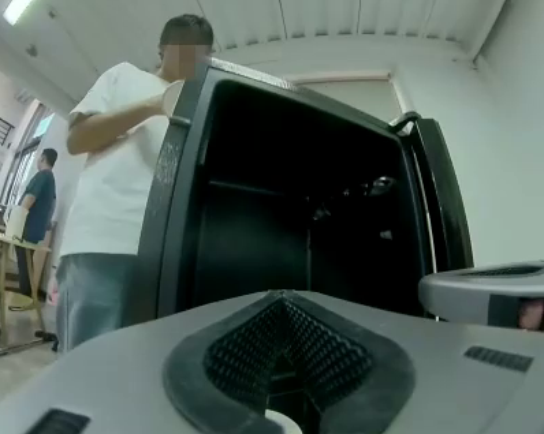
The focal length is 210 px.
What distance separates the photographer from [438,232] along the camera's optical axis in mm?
253

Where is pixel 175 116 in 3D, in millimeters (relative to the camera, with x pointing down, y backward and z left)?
(-96, -178, 95)

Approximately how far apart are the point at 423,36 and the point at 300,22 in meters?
1.27

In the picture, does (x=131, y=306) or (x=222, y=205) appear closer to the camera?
(x=131, y=306)

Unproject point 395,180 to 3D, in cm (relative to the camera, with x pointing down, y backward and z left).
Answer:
(-5.7, -31.5, -20.9)

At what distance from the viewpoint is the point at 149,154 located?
440 millimetres

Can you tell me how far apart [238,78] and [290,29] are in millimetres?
2057

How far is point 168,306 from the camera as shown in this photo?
5.83 inches

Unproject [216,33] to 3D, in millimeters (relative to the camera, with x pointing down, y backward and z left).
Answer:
(-1780, -1544, 567)

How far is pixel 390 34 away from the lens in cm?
138.9

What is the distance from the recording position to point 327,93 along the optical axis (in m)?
1.72

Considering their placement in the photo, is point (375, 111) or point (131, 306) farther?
point (375, 111)

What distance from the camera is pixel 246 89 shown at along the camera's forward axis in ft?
0.73

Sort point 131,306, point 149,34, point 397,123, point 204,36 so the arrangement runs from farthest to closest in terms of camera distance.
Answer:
point 149,34
point 204,36
point 397,123
point 131,306

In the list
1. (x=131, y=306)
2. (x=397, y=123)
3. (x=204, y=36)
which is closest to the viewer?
(x=131, y=306)

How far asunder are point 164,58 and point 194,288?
694 millimetres

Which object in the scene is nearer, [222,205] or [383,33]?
[222,205]

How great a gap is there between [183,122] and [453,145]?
1.80 meters

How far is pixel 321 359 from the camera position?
77 millimetres

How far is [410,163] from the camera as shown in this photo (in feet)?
0.99

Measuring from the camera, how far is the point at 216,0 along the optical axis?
1202 mm

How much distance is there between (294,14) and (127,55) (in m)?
1.90

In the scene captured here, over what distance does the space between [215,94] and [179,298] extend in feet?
0.70
